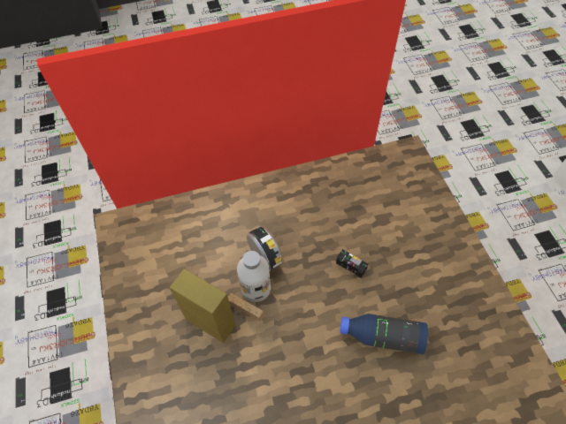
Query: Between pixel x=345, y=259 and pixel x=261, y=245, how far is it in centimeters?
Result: 17
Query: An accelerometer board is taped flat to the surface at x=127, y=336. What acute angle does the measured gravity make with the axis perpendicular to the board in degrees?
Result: 0
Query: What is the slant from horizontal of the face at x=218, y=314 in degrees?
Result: 90
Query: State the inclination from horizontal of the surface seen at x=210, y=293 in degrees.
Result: 0
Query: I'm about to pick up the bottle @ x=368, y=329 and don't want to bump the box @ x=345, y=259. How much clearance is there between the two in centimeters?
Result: 8
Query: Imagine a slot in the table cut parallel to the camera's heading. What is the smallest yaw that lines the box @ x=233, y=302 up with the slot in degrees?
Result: 59
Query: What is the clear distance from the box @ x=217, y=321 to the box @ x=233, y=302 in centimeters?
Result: 3
